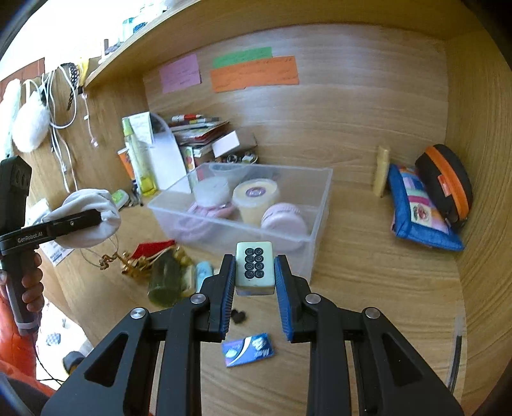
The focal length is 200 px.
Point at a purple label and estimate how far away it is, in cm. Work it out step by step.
Pixel: (256, 191)
Edge pixels: (245, 192), (265, 191)
Apparent size = √((265 − 245)² + (192 − 191)²) = 20 px
True size ≈ 2.9 cm
Depth = focal length × true size ÷ apparent size = 200 × 2.9 ÷ 20 = 29.0 cm
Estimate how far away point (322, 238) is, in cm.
28.1
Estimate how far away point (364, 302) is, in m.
0.184
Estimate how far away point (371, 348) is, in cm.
4.4
